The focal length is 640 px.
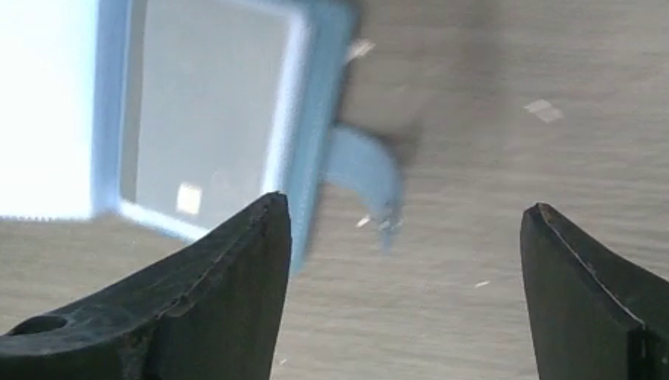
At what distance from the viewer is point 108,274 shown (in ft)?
0.92

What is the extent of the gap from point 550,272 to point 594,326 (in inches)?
1.12

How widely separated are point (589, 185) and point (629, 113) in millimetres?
28

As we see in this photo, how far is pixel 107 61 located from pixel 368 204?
0.10m

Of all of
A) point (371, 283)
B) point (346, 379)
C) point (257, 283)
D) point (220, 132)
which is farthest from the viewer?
point (346, 379)

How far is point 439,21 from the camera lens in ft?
0.65

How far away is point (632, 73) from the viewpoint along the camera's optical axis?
188 millimetres

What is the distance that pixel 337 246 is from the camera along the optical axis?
245 mm

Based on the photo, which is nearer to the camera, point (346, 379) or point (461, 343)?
point (461, 343)

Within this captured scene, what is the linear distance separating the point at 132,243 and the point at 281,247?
0.14 m

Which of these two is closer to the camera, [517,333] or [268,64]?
[268,64]

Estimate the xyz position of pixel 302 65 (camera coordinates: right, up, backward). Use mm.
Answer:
(-10, 41, -211)

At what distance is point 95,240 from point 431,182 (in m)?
0.14

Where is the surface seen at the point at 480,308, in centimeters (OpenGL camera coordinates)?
(5.6, -4.5, -24.0)

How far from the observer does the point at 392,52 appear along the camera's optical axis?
207 millimetres

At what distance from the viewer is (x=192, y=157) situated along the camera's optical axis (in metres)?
0.23

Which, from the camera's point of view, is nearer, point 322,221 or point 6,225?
point 322,221

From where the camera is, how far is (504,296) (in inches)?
9.25

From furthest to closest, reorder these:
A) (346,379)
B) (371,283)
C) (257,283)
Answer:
(346,379), (371,283), (257,283)

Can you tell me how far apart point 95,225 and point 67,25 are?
0.09 metres

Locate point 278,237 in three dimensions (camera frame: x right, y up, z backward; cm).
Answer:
(-1.2, -1.0, -14.1)

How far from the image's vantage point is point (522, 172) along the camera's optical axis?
21.2cm

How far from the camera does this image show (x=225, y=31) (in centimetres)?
21.4
